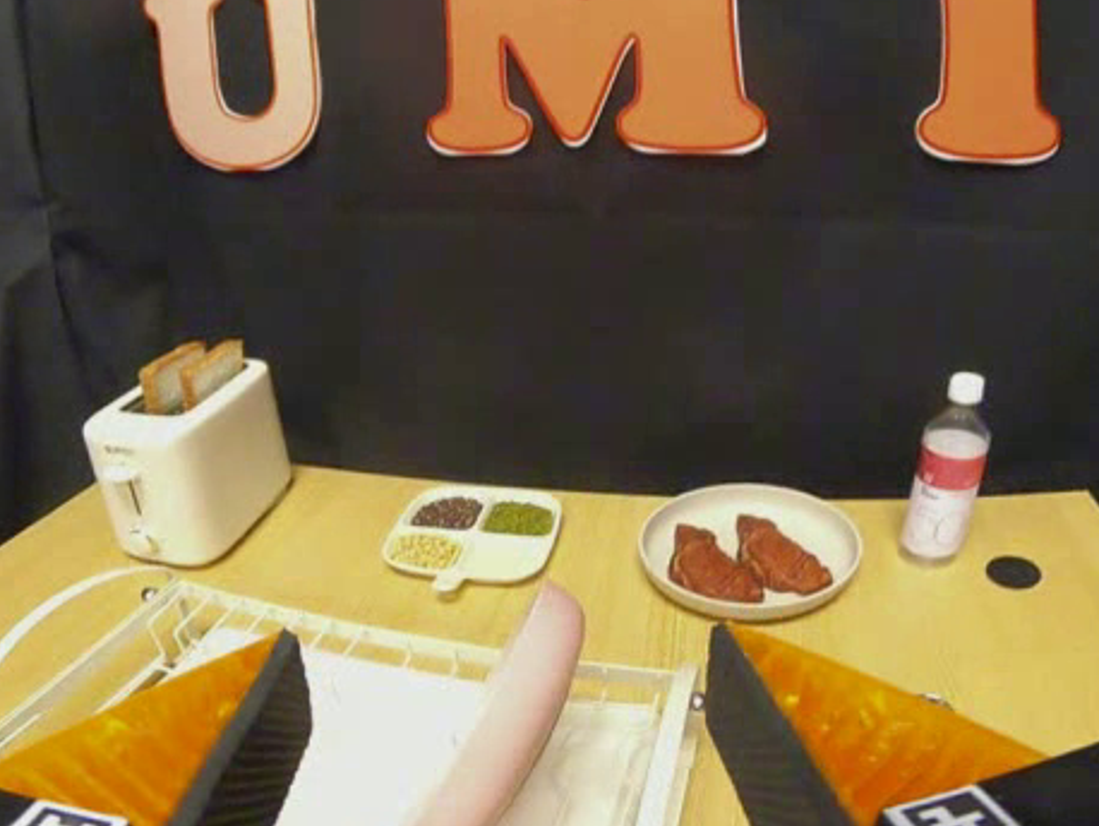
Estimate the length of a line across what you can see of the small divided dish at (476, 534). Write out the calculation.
Physical size ≈ 15.4 cm
Edges: (385, 541), (557, 541)
Size in pixels = 557 - 385 = 172 px
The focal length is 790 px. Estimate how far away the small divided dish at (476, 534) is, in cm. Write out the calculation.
Depth = focal length · physical size / size in pixels = 790 · 15.4 / 172 = 70.7 cm
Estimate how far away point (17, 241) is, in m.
0.936
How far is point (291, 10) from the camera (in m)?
0.784
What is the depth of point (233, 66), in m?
0.827
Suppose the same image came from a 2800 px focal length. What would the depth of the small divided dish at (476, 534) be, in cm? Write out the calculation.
Depth = focal length · physical size / size in pixels = 2800 · 15.4 / 172 = 250.7 cm
